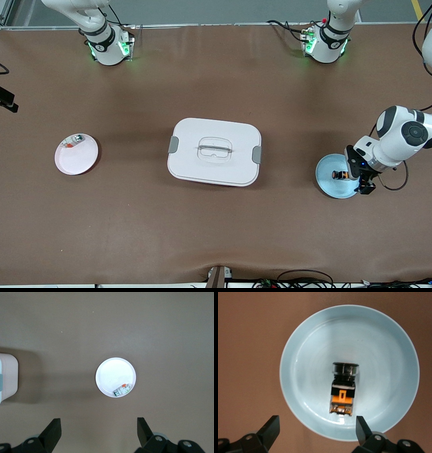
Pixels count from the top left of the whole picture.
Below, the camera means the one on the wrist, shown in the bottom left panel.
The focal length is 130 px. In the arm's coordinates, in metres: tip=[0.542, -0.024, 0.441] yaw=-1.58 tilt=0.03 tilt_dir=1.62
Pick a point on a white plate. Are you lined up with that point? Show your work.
White plate: at (110, 376)
Where the gripper would land: (106, 374)
Gap right in the image ~ 0.017 m
Gap up in the image ~ -0.006 m
Image right, in the arm's axes = (cos(yaw), sin(yaw)) = (cos(-1.58), sin(-1.58)) = (-0.009, -1.000)
Image up, in the arm's axes = (-sin(yaw), cos(yaw)) = (1.000, -0.009)
Move = gap right * image right + gap up * image up = 0.017 * (-0.009, -1.000) + (-0.006) * (1.000, -0.009) = (-0.006, -0.017) m
New position = tip + move = (0.542, -0.024) + (-0.006, -0.017) = (0.536, -0.041) m
Length of the move = sqrt((-0.006)**2 + (-0.017)**2) = 0.018 m
Lined up (within 0.02 m)? 0.018 < 0.02, so yes
